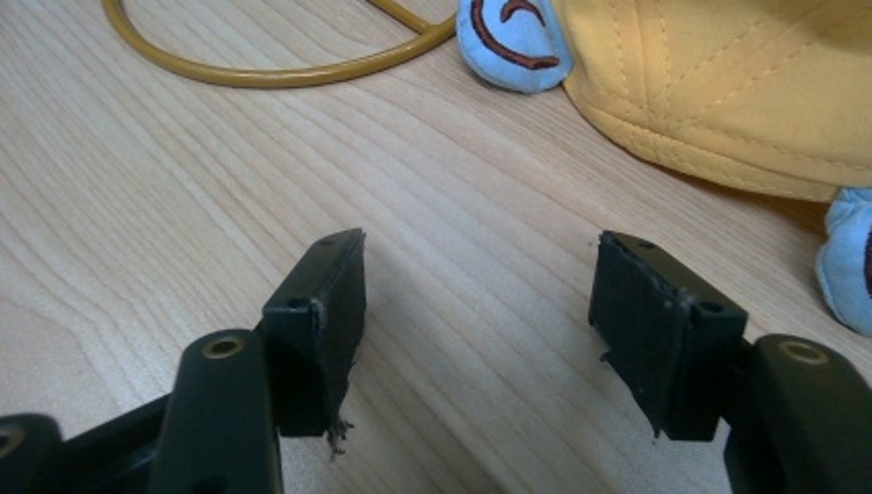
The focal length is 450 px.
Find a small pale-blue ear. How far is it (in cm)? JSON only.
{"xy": [846, 252], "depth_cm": 9.9}
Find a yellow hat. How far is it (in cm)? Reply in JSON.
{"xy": [722, 85], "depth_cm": 11.1}
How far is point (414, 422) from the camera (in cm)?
9.6
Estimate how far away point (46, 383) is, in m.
0.100
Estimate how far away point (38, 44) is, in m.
0.160
